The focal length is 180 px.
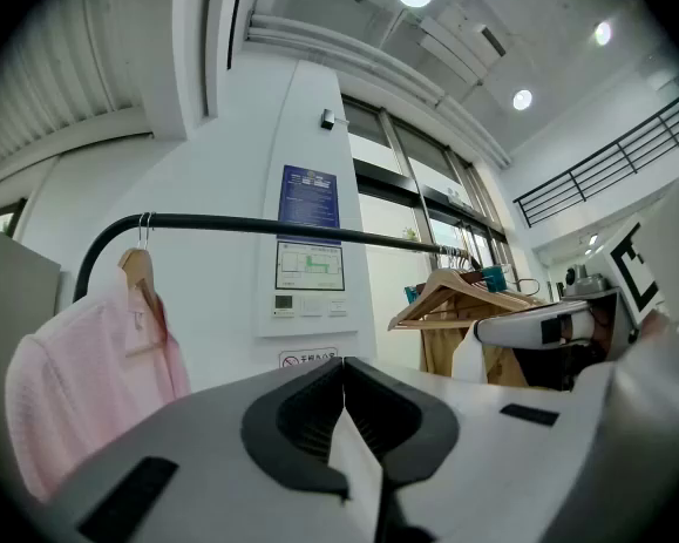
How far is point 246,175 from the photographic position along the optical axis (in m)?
0.762

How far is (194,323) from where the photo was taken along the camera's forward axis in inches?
20.87

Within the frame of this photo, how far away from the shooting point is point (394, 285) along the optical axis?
1287 mm

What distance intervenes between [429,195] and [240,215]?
190.2cm

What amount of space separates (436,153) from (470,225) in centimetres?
183.0

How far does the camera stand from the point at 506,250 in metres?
2.681

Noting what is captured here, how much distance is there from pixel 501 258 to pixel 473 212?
1135 millimetres

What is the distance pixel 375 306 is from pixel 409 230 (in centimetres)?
92.1

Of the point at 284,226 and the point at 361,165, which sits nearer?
the point at 284,226

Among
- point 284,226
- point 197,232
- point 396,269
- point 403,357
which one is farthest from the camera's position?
point 396,269

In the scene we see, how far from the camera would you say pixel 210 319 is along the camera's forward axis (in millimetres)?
558

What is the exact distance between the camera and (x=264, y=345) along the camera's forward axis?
0.614 m

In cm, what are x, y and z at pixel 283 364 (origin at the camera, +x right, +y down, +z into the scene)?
(-21.8, 35.9, 62.3)

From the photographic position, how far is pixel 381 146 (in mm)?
1982

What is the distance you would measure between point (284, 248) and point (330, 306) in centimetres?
31.3

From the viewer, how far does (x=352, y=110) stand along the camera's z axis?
6.915 feet

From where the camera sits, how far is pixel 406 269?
54.44 inches

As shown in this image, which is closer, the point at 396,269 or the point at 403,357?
the point at 403,357

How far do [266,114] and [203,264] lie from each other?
1.119 metres

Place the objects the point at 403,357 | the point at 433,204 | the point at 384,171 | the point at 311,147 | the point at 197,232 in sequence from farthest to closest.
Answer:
the point at 433,204
the point at 384,171
the point at 403,357
the point at 311,147
the point at 197,232

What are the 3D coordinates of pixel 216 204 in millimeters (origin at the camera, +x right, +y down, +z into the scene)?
(-546, -297, 668)

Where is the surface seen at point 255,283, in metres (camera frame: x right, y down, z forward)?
(-0.326, 0.045, 0.646)

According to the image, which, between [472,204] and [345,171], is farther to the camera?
[472,204]
